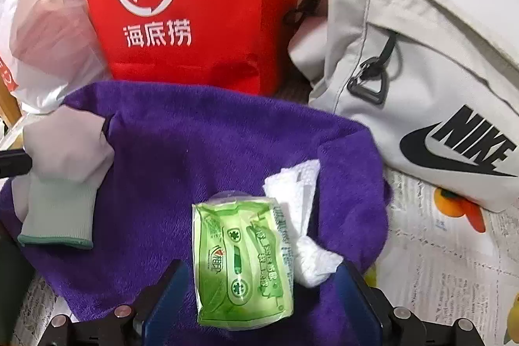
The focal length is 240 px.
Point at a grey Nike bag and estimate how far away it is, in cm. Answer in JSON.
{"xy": [433, 91], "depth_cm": 13.6}
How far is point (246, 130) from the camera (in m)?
0.212
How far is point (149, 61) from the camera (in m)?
0.213
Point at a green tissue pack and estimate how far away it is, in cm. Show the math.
Position in the image: (242, 263)
Edges: (193, 264), (292, 261)
Apparent span = sqrt((292 - 193)^2 + (264 - 261)^2) = 99 px
Real span ≈ 5.4 cm
Depth = focal length * real span / apparent span = 240 * 5.4 / 99 = 13.1 cm
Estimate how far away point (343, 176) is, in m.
0.164
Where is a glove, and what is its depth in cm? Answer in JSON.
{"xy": [66, 161], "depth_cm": 15.3}
